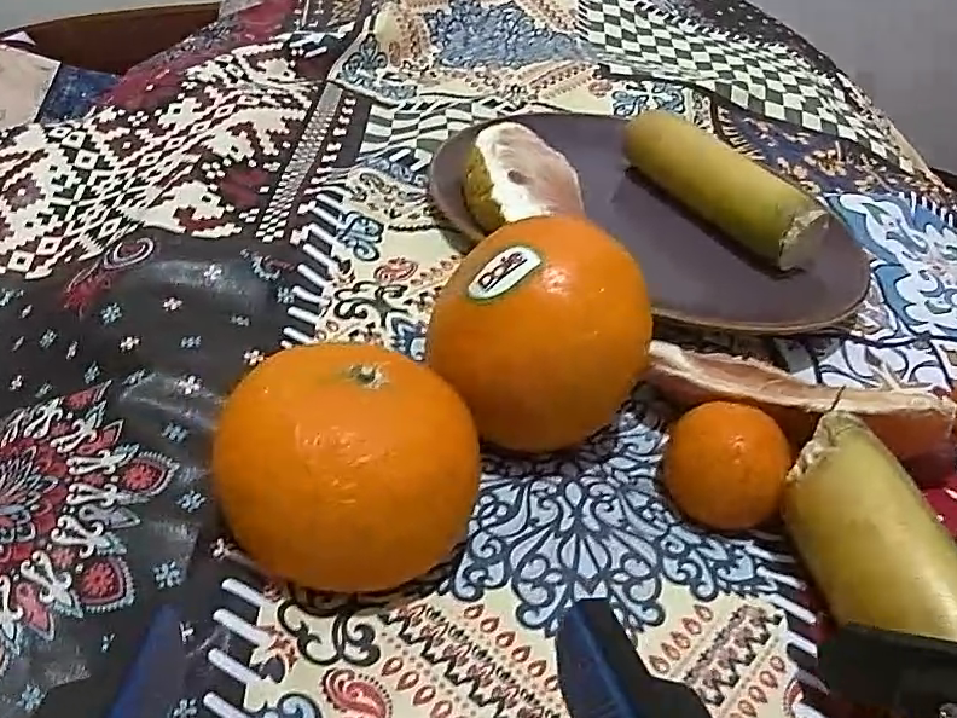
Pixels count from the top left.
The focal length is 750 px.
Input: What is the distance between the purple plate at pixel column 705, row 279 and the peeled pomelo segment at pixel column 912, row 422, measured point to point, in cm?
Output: roughly 11.7 cm
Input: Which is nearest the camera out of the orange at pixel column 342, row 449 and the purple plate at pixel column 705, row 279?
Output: The orange is in front.
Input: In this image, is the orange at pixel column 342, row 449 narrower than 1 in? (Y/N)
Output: N
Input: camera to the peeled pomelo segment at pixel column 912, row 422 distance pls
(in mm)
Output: 172 mm, roughly.
